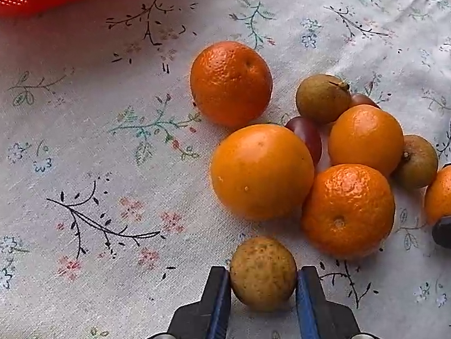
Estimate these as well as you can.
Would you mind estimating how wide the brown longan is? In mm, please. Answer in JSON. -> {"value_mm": 24}
